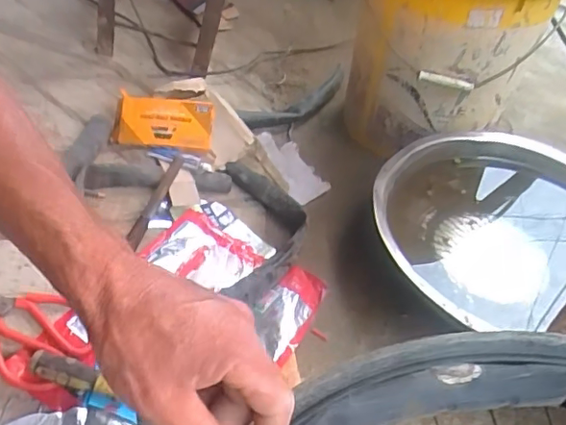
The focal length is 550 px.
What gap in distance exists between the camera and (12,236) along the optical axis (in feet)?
0.98

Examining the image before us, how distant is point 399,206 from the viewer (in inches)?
30.84

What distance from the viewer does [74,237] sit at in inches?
11.30

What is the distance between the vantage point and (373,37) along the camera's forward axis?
83.9 centimetres

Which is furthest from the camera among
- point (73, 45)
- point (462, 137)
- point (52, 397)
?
point (73, 45)

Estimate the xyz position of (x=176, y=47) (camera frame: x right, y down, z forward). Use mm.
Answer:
(-193, -298, 981)

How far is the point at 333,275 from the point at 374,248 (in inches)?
2.70

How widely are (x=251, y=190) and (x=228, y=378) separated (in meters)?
0.56

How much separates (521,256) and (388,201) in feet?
0.72

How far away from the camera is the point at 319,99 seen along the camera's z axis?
102.8 cm

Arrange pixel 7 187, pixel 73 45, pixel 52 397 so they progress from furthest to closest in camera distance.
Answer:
pixel 73 45, pixel 52 397, pixel 7 187

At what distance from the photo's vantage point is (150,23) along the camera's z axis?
1132 mm

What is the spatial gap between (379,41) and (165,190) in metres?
0.39

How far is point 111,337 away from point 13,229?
3.24 inches

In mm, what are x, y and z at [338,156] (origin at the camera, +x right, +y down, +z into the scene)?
(96, -97, 946)

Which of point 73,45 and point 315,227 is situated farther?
point 73,45

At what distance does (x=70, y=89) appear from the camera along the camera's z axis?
2.954ft

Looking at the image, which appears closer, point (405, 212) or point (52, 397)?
point (52, 397)

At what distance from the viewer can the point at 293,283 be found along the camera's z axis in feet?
2.37

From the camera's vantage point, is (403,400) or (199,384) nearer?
(199,384)

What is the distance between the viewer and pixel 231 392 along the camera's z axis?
319mm

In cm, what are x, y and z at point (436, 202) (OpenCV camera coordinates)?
(23.6, -1.6, 85.1)

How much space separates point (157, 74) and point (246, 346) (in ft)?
2.63
